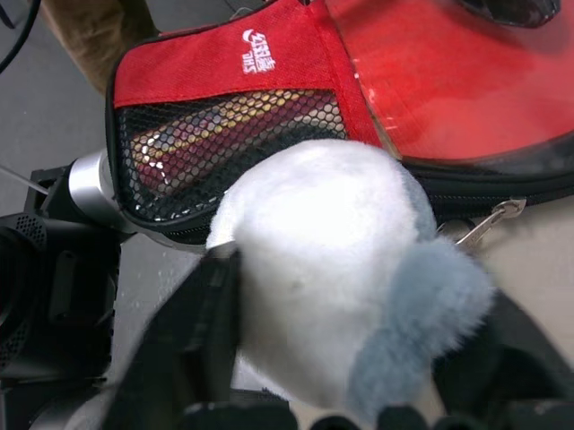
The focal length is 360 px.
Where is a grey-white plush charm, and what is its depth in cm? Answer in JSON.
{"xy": [355, 296], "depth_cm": 7.4}
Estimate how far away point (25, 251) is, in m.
0.214
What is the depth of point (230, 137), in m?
0.178
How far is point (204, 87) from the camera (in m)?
0.189
